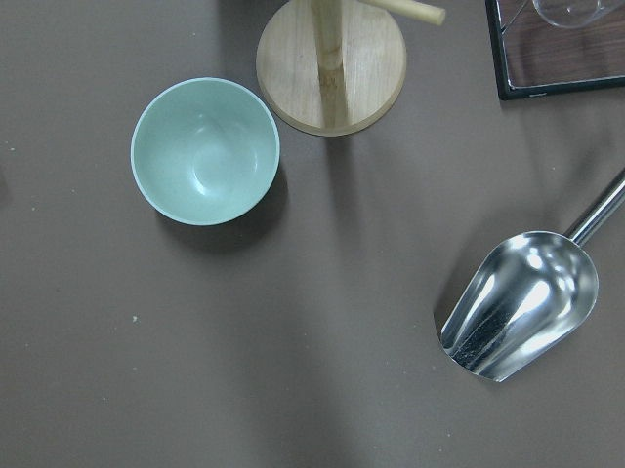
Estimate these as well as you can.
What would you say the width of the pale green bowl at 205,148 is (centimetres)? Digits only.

13.3

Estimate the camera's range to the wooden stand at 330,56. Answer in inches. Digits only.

16.3

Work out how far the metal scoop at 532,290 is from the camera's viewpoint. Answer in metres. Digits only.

0.405

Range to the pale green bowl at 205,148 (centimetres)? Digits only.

44.8

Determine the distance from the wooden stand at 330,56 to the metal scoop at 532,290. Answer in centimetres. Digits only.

28.0

